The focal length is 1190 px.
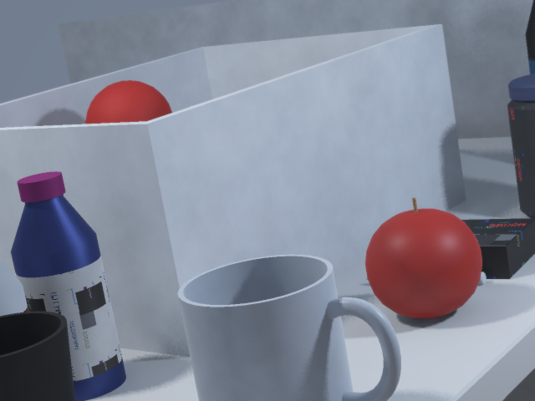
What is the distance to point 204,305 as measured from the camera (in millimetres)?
637

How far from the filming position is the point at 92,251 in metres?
0.79

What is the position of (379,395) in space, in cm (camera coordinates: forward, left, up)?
(64.7, -6.1, -10.7)

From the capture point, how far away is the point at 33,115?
109.8cm

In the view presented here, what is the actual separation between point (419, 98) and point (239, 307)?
0.49 meters

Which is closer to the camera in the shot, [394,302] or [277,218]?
[394,302]

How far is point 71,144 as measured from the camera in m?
0.86

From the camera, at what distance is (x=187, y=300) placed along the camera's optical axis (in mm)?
651

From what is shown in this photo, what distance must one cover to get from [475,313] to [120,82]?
402 mm

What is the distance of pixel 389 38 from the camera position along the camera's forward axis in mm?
1129

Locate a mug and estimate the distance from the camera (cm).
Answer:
(278,332), 63.0 cm

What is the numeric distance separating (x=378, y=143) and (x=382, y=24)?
491 millimetres

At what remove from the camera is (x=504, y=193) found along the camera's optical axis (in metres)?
1.14

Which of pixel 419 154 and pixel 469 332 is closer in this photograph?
pixel 469 332

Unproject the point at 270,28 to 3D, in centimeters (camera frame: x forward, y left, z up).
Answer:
(157.4, -0.4, 22.8)

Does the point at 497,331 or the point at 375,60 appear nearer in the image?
the point at 497,331

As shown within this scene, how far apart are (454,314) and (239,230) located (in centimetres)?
16.9

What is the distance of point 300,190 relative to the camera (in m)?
0.94
